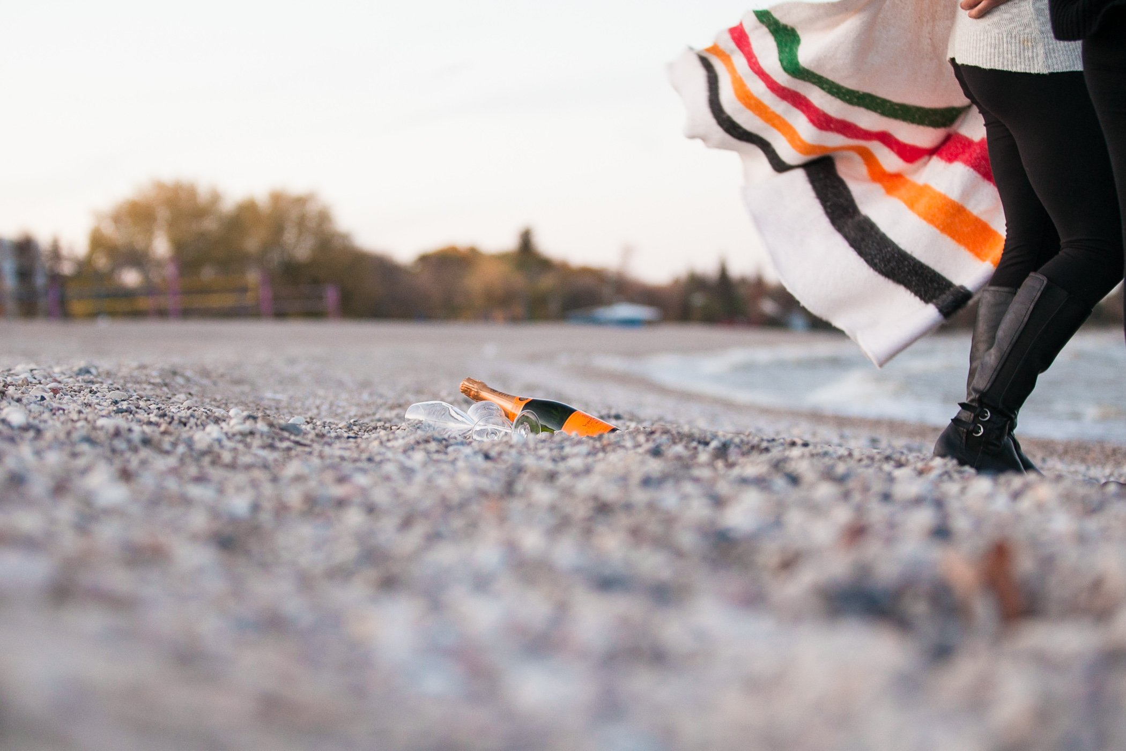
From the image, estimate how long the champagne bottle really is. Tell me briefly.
About 29 centimetres.
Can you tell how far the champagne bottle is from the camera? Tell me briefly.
Around 161 centimetres.
